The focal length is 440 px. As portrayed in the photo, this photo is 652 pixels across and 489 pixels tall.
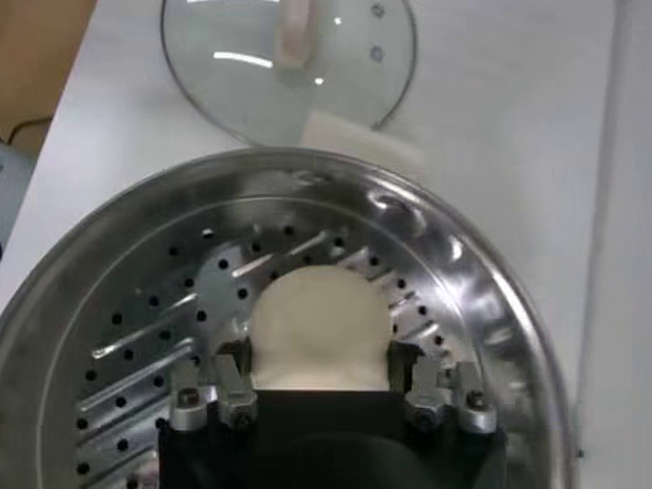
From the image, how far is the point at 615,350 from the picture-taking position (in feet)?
1.475

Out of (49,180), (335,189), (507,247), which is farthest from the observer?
(507,247)

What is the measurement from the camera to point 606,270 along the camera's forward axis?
1.584 ft

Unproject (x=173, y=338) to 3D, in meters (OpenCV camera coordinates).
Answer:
(-0.099, 0.061, 0.275)

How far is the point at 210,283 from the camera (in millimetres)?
281

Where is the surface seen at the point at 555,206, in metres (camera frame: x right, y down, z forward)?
(0.250, -0.041, 0.490)

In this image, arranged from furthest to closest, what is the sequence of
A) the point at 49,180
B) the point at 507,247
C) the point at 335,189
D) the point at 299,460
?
the point at 507,247 → the point at 49,180 → the point at 335,189 → the point at 299,460

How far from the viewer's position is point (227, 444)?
13.8 centimetres

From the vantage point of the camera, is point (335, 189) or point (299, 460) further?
point (335, 189)

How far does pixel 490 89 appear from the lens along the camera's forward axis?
1.632ft

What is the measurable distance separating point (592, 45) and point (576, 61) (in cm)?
3.3

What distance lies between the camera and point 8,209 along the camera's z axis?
823mm

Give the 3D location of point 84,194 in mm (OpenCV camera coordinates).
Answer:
(-236, -48, 407)

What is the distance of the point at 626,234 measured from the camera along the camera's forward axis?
473 mm

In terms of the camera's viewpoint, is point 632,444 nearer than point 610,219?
Yes

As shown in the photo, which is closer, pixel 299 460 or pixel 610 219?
pixel 299 460

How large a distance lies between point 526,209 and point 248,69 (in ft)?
1.085

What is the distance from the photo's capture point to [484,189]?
0.477 meters

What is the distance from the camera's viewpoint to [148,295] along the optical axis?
0.275 metres

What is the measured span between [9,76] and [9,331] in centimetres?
109.1

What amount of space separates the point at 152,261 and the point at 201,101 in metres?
0.225

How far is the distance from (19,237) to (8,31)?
0.970 m

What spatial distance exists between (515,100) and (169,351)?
0.451m
